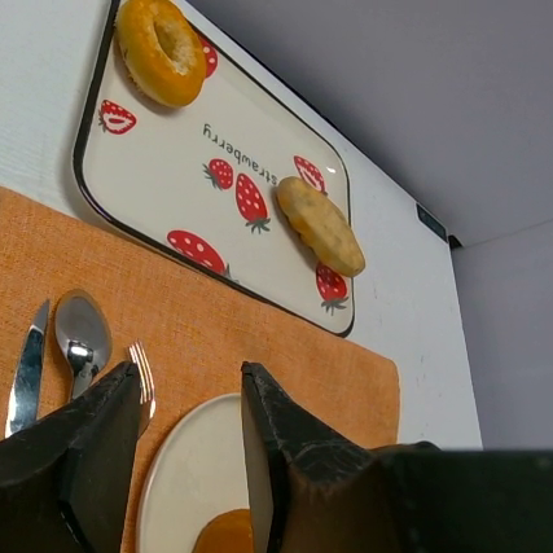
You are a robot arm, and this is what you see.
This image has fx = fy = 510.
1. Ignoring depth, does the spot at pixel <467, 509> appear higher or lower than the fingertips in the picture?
lower
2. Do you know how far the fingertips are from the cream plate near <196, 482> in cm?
24.3
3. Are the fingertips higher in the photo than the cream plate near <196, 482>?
yes
